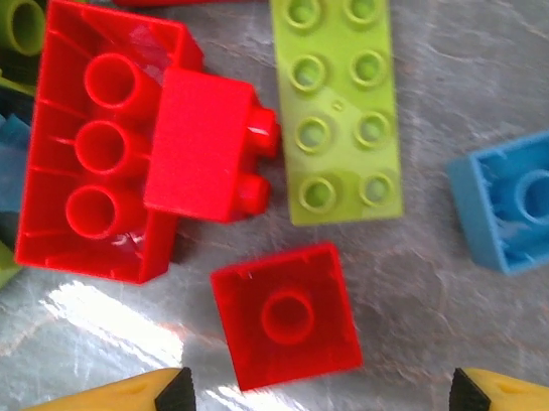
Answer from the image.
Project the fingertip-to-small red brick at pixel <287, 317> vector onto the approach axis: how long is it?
1.5 cm

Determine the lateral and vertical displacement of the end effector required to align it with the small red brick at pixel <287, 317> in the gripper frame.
0.9 cm left, 0.9 cm up

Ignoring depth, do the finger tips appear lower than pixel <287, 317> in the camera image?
yes

